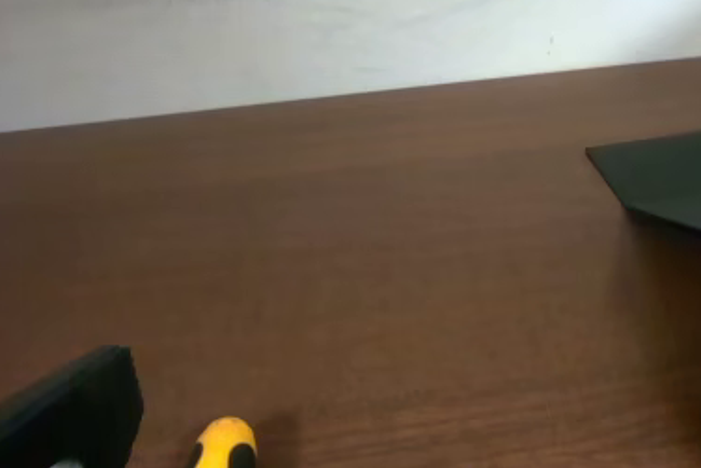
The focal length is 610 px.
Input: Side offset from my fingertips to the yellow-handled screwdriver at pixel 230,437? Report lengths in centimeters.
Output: 8.3cm left.
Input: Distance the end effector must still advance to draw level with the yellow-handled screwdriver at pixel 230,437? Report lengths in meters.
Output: 0.104m.
